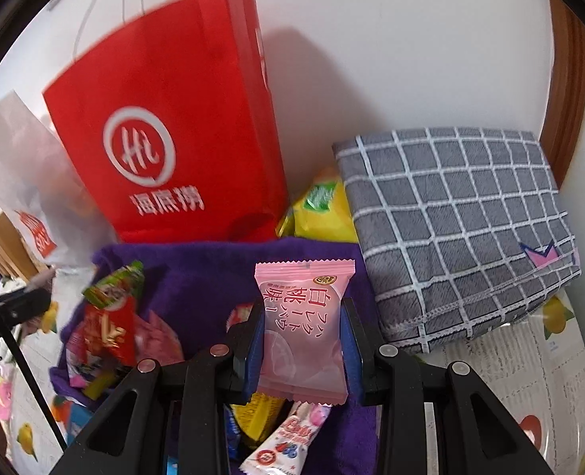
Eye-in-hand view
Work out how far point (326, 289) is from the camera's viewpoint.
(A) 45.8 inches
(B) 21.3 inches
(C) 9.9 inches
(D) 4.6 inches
(D)
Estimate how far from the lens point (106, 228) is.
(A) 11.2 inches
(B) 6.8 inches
(A)
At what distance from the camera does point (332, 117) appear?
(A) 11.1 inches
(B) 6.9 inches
(A)
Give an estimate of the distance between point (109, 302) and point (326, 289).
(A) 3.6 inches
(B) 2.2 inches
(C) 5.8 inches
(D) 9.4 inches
(D)
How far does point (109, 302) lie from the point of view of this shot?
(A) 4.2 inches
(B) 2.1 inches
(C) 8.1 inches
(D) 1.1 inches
(C)
